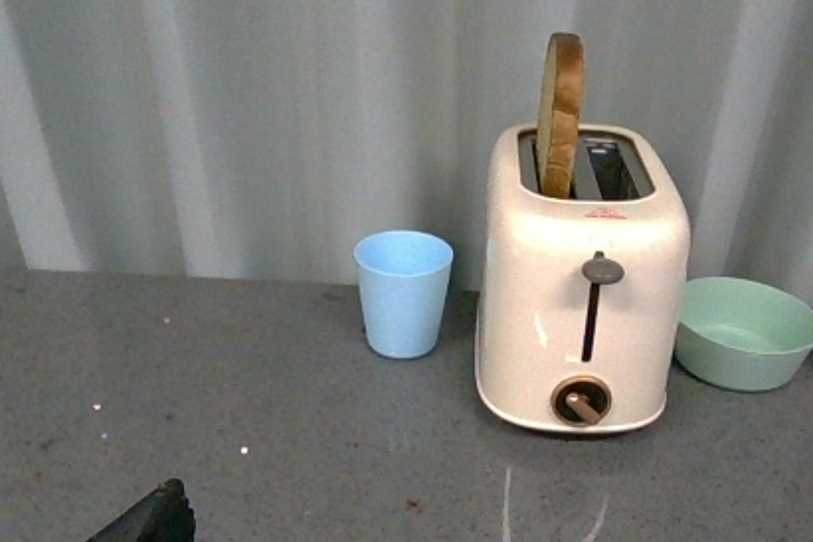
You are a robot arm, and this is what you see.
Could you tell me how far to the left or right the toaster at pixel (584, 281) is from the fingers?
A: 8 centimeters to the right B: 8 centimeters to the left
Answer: A: 8 centimeters to the right
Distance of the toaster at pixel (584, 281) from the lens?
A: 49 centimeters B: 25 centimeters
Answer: A: 49 centimeters
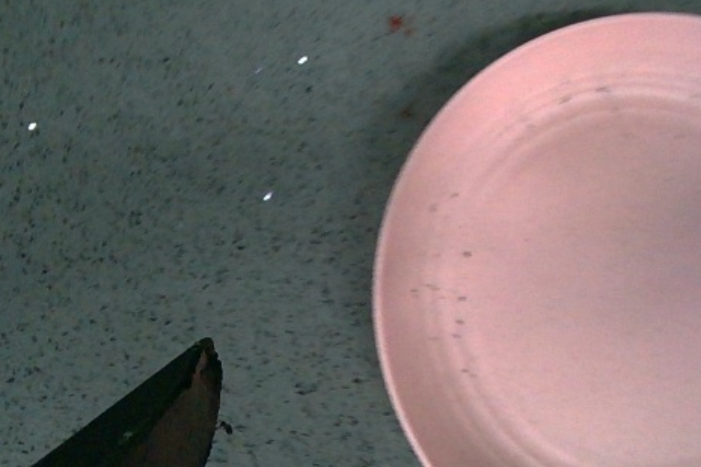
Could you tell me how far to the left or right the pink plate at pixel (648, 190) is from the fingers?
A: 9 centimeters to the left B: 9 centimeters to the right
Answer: B: 9 centimeters to the right
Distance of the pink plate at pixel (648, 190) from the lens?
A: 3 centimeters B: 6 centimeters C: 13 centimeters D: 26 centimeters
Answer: D: 26 centimeters
